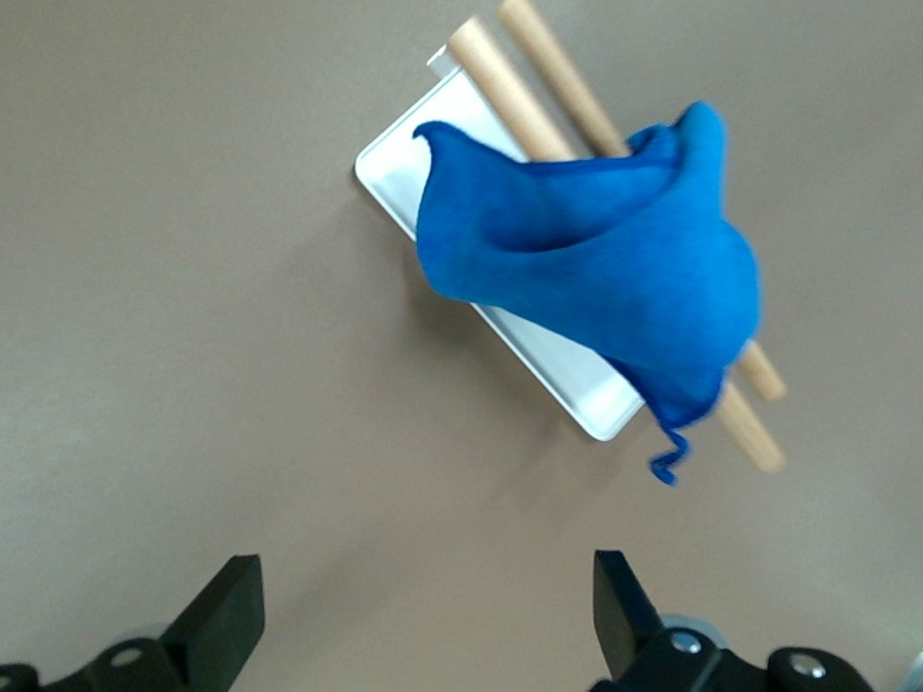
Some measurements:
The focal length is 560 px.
Q1. The towel at (616, 253) sideways from the fingers: how far? Use inches. Number only. Positive means left.
A1. -2.7

Q2. remaining fingertip advance to the towel at (616, 253)? Use inches. Number only.
A2. 2.4

Q3. In this camera frame, is the towel at (616, 253) above or below where the gripper is pointing, i.e. should it move up or down?
A3. up

